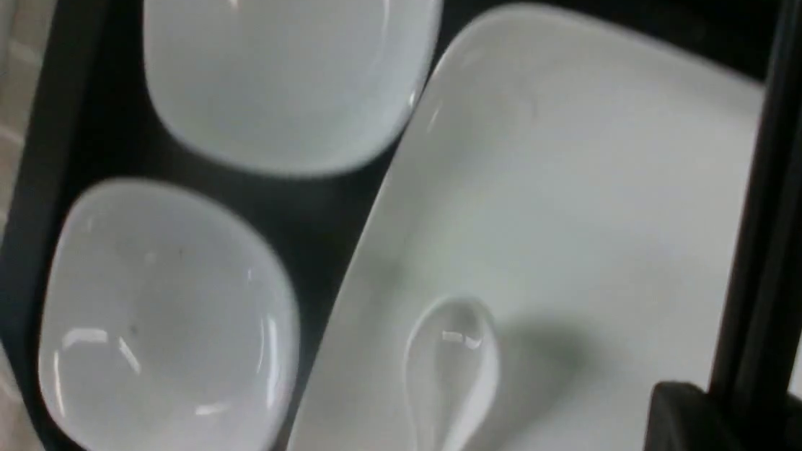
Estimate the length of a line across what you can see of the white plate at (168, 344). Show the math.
Physical size ≈ 12.9 cm
Edge pixels: (44, 306), (294, 374)
Size in the image = √((294 - 44)² + (374 - 306)²) = 259 px
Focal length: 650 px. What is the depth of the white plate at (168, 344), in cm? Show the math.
Distance = focal length · physical size / size in the image = 650 · 12.9 / 259 = 32.4 cm
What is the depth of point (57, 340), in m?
0.327
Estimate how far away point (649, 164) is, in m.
0.254
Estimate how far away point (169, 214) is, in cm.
30.4
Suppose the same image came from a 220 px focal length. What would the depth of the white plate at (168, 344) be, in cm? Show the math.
Distance = focal length · physical size / size in the image = 220 · 12.9 / 259 = 11.0 cm
